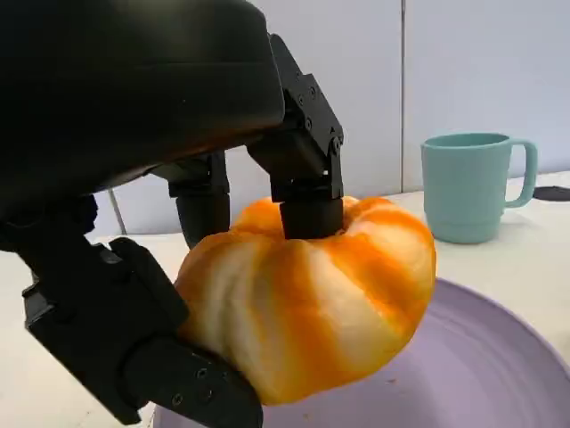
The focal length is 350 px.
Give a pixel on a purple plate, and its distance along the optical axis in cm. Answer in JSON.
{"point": [481, 374], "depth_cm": 18.8}
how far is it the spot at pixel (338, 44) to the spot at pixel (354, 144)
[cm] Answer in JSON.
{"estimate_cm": 12.6}
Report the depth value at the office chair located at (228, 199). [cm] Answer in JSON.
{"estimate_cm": null}
